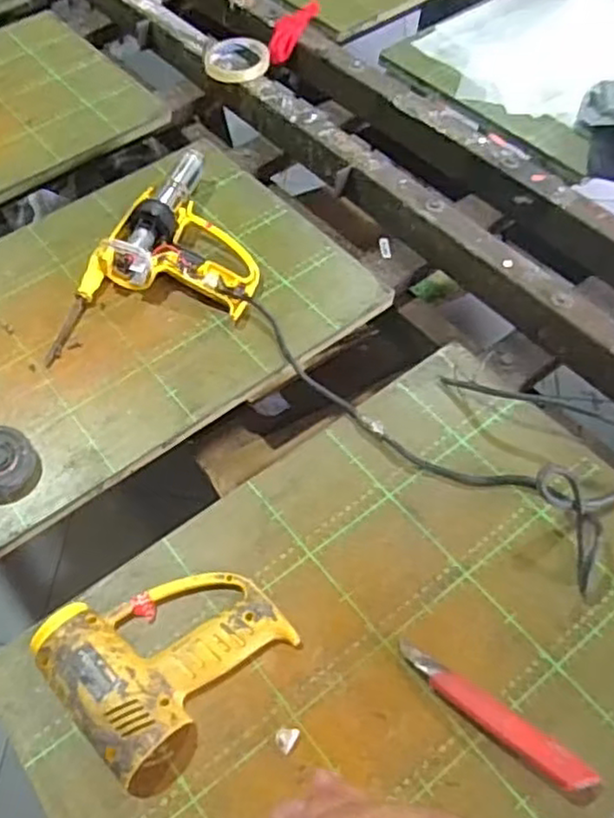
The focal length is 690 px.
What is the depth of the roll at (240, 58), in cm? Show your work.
Edges: (202, 60), (269, 60)
True span parallel to the image plane ≈ 10.3 cm
Span in the image = 269 − 202 = 67 px
Depth = focal length × true span ÷ span in the image = 690 × 10.3 ÷ 67 = 106.1 cm
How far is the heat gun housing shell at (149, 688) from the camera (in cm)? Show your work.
Edges: (75, 726), (255, 583)
True span parallel to the image plane ≈ 19.9 cm
Span in the image = √((255 − 75)² + (726 − 583)²) = 230 px
Depth = focal length × true span ÷ span in the image = 690 × 19.9 ÷ 230 = 59.7 cm
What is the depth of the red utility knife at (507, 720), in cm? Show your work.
Edges: (399, 646), (593, 790)
True span parallel to the image plane ≈ 19.5 cm
Span in the image = √((593 − 399)² + (790 − 646)²) = 242 px
Depth = focal length × true span ÷ span in the image = 690 × 19.5 ÷ 242 = 55.6 cm
